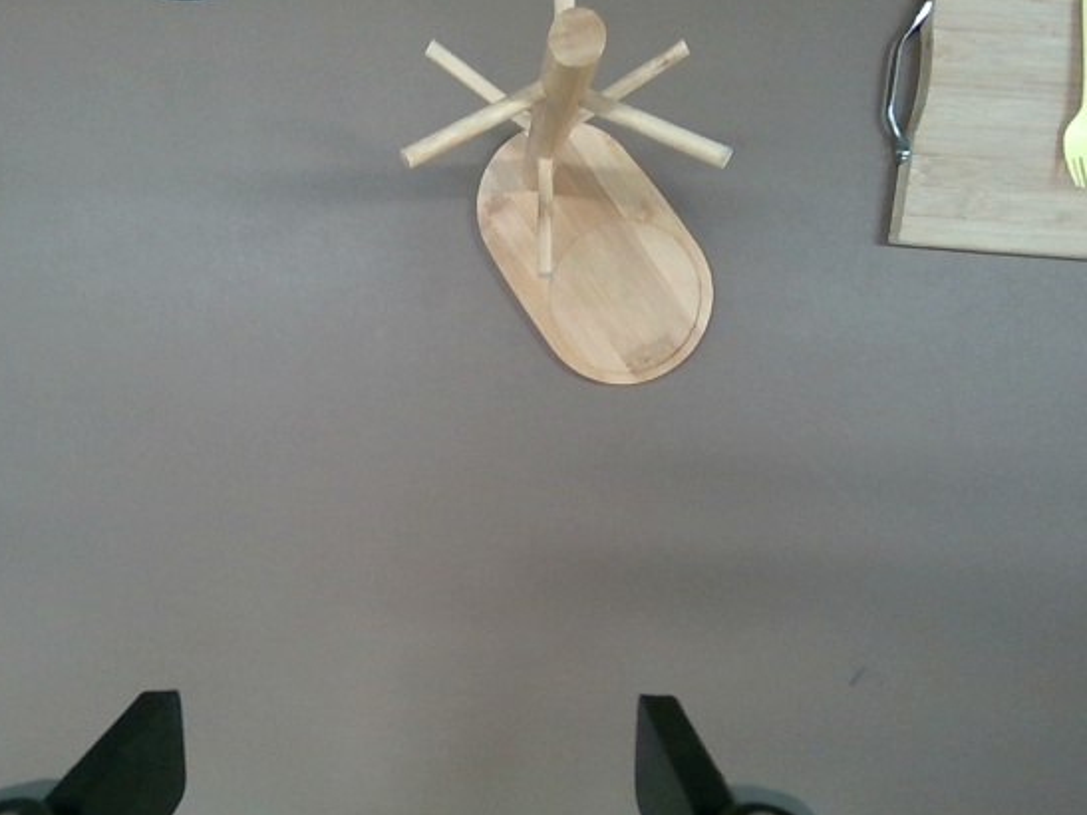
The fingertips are 47.6cm off the work surface.
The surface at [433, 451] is 0.0cm above the work surface.
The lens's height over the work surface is 63.0cm.
